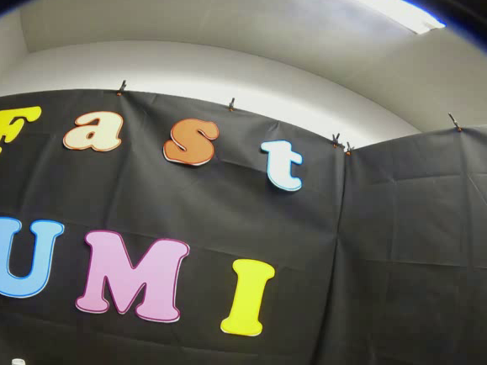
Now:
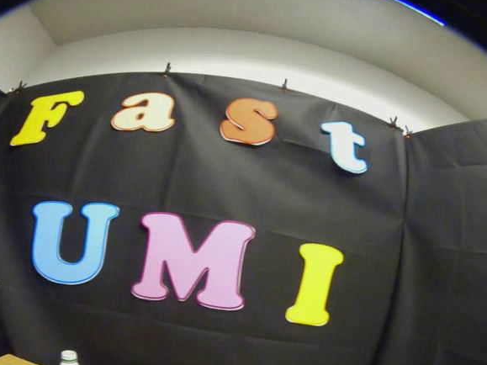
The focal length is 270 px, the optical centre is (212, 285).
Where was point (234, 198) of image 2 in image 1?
[171, 217]
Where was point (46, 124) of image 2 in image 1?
[3, 139]
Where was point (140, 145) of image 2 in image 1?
[87, 164]
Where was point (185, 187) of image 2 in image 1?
[127, 205]
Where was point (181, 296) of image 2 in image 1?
[121, 309]
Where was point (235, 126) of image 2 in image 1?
[177, 146]
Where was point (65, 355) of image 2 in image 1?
[15, 363]
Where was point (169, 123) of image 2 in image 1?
[116, 143]
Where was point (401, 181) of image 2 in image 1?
[337, 196]
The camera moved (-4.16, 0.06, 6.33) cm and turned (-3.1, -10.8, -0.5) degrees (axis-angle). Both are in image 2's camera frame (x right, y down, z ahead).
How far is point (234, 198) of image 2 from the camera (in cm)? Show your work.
In image 1: (171, 217)
Lens distortion: too large to triangulate
Depth by eye ~ 85.1 cm
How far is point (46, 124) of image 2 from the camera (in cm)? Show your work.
In image 1: (3, 139)
Lens distortion: too large to triangulate
Depth by eye ~ 73.7 cm
